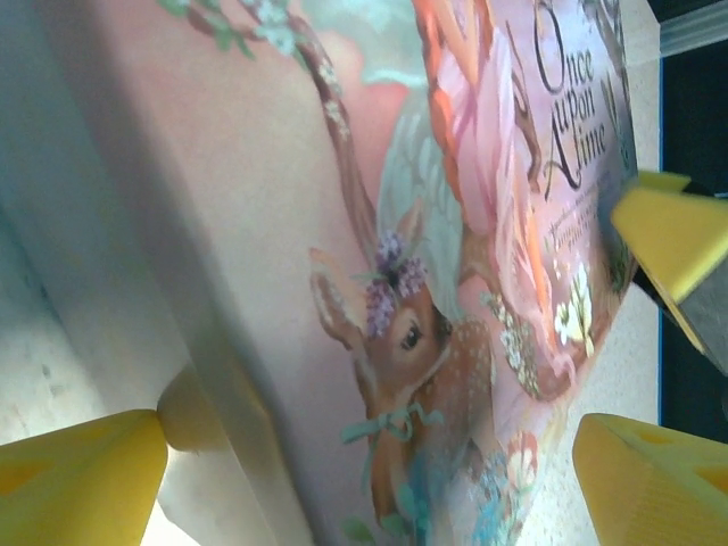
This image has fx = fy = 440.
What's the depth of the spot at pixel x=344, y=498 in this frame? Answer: 6.9 centimeters
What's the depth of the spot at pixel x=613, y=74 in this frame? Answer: 18.8 centimeters
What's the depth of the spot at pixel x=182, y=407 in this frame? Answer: 8.2 centimeters
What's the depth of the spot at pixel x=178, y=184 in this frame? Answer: 5.3 centimeters
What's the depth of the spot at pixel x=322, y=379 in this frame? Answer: 6.6 centimeters
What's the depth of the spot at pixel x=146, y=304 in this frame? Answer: 7.3 centimeters
